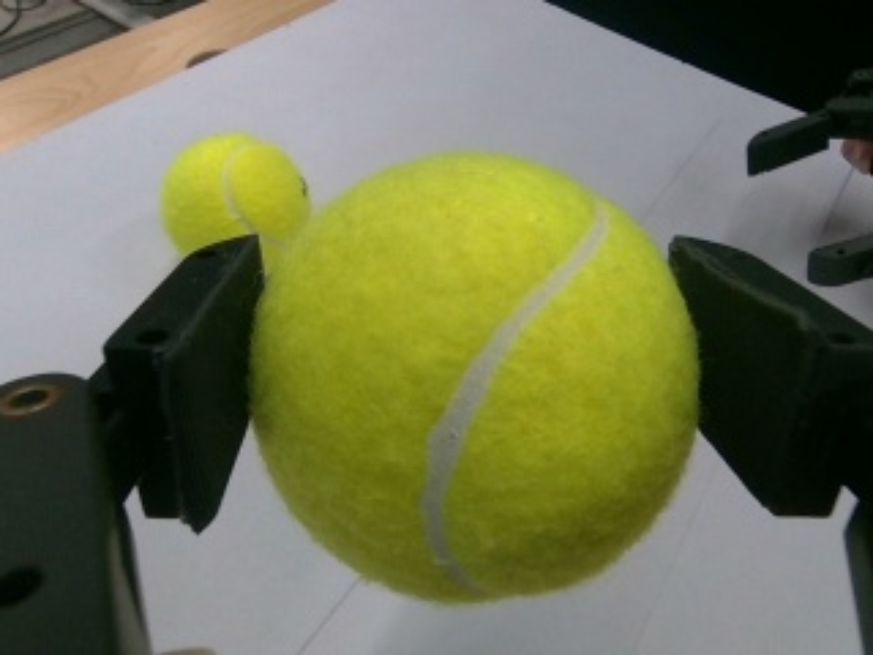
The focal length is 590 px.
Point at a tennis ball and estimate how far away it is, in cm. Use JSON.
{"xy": [476, 394], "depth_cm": 7.4}
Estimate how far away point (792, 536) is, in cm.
24.4
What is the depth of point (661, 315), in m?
0.083
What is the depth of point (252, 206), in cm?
24.8
